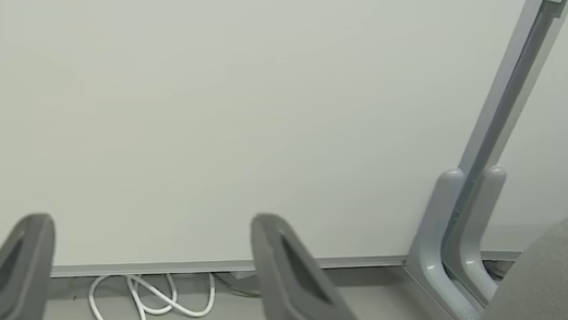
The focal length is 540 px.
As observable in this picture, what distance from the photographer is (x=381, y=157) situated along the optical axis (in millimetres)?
811

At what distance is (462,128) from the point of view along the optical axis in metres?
0.837

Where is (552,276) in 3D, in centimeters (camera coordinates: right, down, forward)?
(27.5, 12.3, 61.5)

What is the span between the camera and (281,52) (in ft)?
2.226

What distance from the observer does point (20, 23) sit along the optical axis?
1.802 feet

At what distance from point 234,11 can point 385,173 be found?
0.339m

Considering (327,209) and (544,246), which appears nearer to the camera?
(544,246)

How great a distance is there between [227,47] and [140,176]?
0.200m

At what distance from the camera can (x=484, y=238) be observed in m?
0.987

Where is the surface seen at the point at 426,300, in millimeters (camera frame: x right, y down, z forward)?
(238, 241, 966)

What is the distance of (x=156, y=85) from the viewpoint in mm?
638

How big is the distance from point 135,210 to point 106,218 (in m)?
0.042

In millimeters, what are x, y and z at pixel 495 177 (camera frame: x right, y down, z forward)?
(319, 29, 908)

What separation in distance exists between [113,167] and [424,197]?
47.9cm

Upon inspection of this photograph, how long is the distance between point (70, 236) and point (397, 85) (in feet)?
1.586

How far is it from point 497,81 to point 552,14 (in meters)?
0.105

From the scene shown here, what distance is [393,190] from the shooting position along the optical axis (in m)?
0.849

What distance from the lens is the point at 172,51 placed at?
2.055 feet

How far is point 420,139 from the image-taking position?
818 mm
